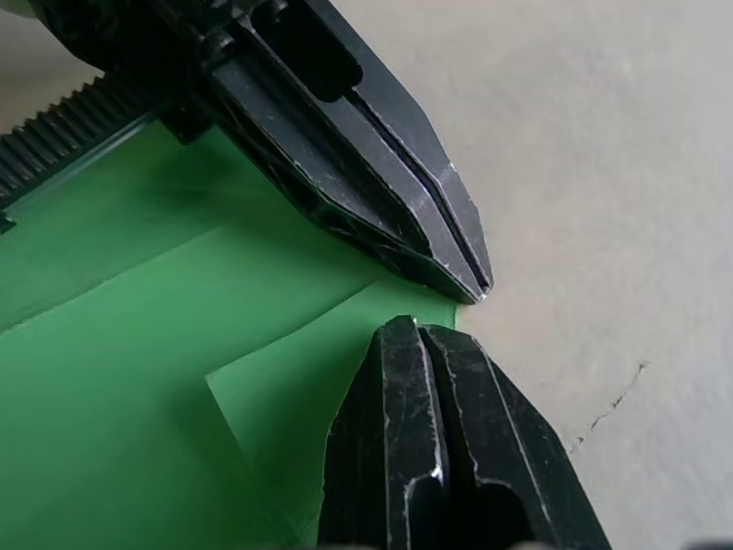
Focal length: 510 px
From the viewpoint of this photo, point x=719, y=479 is 10 cm away.
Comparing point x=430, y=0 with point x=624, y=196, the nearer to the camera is point x=624, y=196.
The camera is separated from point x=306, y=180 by 10 cm.
